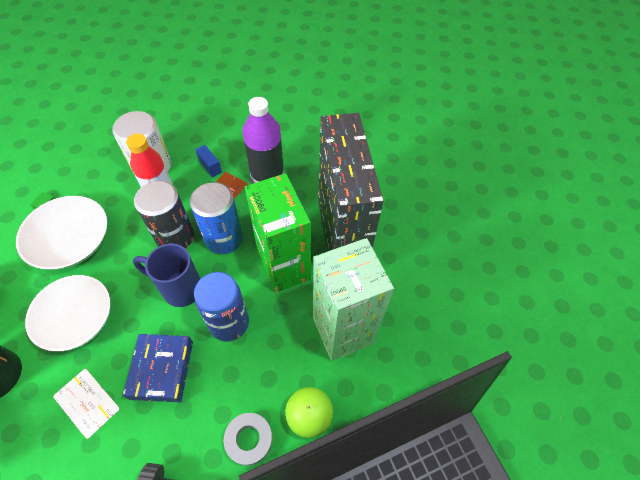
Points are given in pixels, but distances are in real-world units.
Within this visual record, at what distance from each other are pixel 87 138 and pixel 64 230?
22.3 centimetres

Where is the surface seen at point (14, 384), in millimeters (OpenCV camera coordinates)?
(-444, 210, 654)

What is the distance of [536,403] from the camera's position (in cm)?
65.6

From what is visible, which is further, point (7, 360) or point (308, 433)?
point (7, 360)

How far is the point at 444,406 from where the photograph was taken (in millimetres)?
534

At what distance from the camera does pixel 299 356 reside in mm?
686

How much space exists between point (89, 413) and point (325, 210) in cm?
45.6

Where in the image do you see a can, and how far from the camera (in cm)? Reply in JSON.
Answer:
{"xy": [164, 214], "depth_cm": 67.8}

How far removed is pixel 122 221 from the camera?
80.6cm

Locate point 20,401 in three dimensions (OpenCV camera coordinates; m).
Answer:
(-0.429, 0.231, 0.645)

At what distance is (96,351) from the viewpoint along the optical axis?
2.244 feet

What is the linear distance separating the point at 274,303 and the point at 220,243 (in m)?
0.133

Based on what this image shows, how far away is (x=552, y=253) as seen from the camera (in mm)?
788

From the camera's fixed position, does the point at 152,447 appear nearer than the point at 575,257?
Yes

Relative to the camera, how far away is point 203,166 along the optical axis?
875 mm

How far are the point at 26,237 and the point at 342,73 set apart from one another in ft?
2.339

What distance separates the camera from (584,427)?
640mm

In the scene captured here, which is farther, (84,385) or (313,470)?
(84,385)
